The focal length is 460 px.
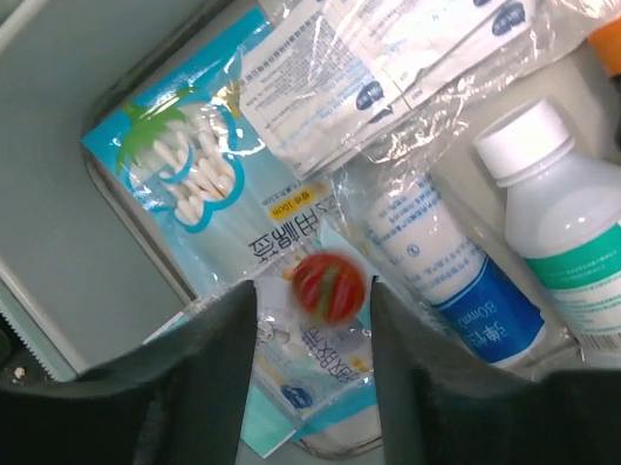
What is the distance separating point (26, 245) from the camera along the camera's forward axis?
0.170 m

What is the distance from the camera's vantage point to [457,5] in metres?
0.145

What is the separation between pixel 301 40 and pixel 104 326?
0.130 meters

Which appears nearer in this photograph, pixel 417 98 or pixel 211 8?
pixel 417 98

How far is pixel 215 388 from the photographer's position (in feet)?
0.335

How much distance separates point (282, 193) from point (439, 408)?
0.142 meters

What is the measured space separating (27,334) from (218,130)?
10.1 centimetres

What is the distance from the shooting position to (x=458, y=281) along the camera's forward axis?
0.556 ft

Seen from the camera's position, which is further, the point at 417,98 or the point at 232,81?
the point at 232,81

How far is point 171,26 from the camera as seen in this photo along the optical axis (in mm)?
189

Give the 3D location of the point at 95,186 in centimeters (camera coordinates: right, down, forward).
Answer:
(-10.0, -2.1, 21.8)

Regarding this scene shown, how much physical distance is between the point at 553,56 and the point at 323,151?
8.3cm

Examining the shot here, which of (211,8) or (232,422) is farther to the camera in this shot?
(211,8)

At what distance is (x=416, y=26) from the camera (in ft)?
0.496

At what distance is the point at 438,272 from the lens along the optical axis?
171mm

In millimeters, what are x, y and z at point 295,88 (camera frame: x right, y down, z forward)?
(-5, -52, 167)

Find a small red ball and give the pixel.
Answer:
[326, 286]

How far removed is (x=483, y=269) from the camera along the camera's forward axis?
16.9 cm
